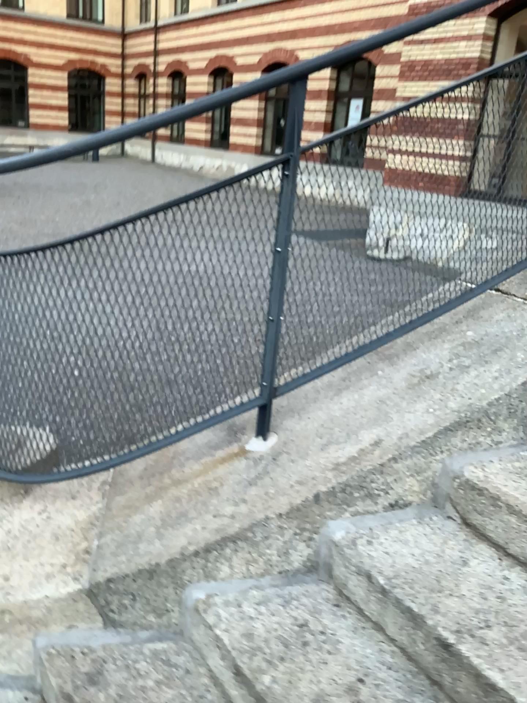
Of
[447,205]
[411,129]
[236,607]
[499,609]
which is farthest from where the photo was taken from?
[447,205]

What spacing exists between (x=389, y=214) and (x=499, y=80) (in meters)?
0.46

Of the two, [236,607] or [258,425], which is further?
[258,425]

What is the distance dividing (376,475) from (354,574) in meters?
0.25

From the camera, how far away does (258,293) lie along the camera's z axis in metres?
1.56

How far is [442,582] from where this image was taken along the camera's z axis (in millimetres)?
1327

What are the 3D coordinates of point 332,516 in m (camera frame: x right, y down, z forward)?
(0.18, 0.44, 1.49)

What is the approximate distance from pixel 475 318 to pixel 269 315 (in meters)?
0.73

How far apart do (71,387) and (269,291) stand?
1.97 feet

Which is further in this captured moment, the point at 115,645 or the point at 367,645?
the point at 115,645

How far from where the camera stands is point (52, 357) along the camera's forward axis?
62.8 inches

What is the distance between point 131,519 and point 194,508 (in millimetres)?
176

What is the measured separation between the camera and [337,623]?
134cm

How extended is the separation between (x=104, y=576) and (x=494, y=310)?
1.40 m

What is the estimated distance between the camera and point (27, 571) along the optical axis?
1479mm

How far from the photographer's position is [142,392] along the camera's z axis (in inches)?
63.6

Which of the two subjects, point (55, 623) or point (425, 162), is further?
point (425, 162)

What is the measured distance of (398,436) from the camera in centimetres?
153

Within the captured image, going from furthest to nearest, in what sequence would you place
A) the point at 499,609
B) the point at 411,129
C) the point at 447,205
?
1. the point at 447,205
2. the point at 411,129
3. the point at 499,609

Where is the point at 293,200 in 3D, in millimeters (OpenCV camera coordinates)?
(80, -365, 1501)

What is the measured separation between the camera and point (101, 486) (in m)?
1.74

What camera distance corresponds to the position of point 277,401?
1.83 m

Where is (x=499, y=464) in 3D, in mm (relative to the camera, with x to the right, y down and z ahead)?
(617, 313, 1531)
